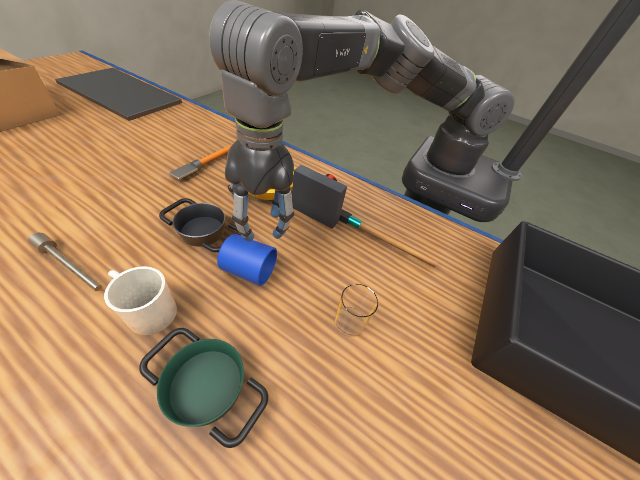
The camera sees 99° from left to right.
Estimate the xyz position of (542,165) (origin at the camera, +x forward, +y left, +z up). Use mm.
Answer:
(2808, -2267, 759)

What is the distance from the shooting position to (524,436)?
412mm

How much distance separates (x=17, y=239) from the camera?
520mm

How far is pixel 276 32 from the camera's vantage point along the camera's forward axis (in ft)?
0.84

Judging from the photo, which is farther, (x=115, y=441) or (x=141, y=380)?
(x=141, y=380)

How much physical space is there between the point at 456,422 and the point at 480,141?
2.226ft

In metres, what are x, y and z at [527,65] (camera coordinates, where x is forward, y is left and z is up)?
(3.361, -2.531, 2.128)

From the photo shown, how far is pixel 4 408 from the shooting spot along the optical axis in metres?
0.35

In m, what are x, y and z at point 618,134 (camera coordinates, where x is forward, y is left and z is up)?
(3.307, -3.582, 1.266)

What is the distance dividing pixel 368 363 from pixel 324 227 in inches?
12.34

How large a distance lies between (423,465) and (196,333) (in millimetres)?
381

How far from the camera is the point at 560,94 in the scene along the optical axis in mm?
677

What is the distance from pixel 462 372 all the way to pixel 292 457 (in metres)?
0.30

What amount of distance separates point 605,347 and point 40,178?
124.2 cm

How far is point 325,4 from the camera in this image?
12.546 feet

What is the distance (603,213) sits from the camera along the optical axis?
92.68 inches

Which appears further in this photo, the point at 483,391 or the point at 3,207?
the point at 3,207

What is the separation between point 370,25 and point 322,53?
5.40 inches

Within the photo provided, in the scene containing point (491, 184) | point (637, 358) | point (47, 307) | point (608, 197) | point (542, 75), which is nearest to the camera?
point (47, 307)

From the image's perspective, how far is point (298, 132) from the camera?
258.7cm

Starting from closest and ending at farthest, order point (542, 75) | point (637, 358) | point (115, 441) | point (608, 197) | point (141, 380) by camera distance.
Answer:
point (115, 441)
point (141, 380)
point (637, 358)
point (608, 197)
point (542, 75)

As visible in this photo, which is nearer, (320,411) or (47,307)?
(320,411)

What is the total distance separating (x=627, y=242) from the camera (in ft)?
6.96
